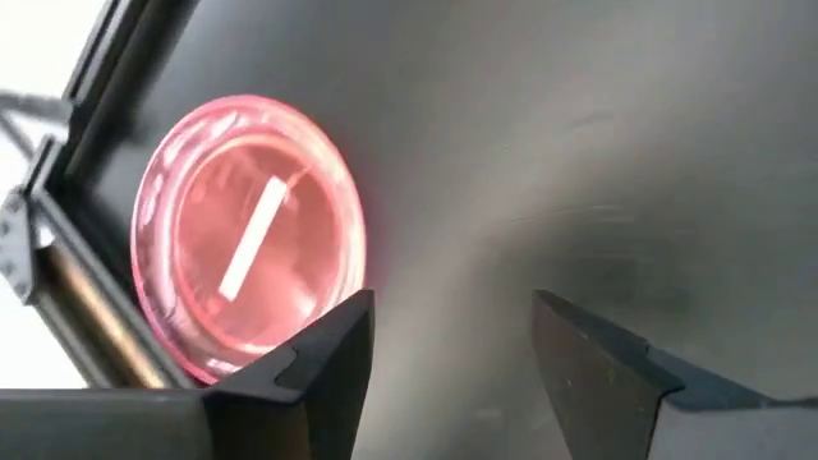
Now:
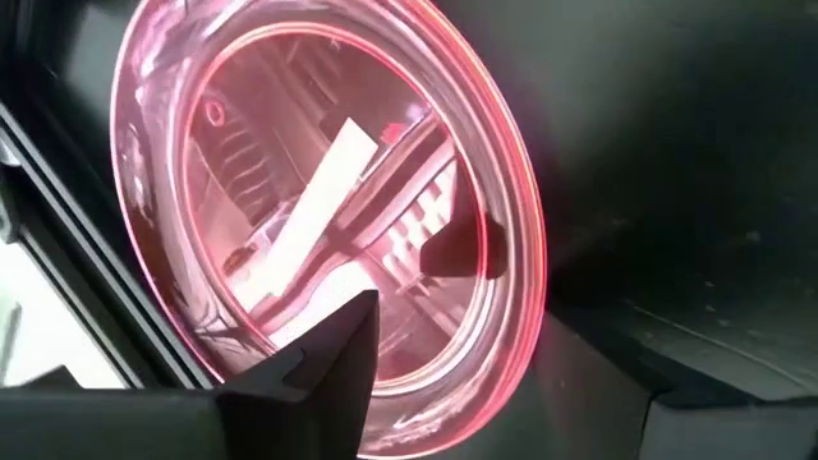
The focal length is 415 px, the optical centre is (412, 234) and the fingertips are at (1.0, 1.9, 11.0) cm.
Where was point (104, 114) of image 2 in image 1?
[120, 208]
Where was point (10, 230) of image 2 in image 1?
[29, 295]
